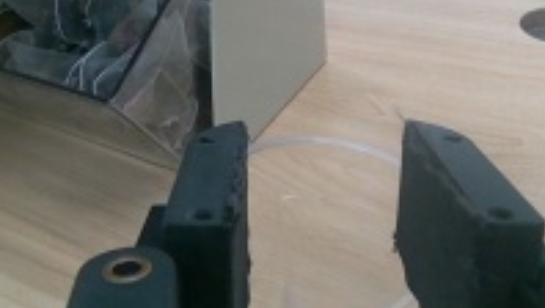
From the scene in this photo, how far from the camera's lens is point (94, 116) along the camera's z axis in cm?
27.4

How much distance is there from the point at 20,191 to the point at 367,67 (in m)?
0.215

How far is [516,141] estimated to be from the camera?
0.306 m

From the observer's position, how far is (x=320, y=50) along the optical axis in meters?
0.376

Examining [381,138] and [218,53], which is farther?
[381,138]

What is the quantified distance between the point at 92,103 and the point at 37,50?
8.5 cm

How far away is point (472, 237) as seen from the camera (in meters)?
0.076

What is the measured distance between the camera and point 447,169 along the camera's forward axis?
8.7 centimetres

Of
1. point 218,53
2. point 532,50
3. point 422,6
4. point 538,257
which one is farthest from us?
point 422,6

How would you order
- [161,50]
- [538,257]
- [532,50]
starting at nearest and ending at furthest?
[538,257], [161,50], [532,50]

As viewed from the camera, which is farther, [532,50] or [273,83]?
[532,50]

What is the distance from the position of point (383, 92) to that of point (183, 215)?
0.290 metres

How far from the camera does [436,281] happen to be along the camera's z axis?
0.089 meters

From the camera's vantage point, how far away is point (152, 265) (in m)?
0.071

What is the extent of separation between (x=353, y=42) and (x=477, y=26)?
84 millimetres

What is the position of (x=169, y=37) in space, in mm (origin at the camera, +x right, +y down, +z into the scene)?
(-44, -50, 256)

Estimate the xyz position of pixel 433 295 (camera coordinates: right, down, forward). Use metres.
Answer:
(0.024, 0.021, 0.090)

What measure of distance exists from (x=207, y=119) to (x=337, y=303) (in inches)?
4.33

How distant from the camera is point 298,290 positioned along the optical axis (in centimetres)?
25.2

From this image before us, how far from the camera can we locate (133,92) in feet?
0.811

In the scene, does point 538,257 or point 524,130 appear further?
point 524,130

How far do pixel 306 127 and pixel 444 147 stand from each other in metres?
0.240

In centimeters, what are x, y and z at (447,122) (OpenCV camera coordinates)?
(9.5, -1.7, 32.4)
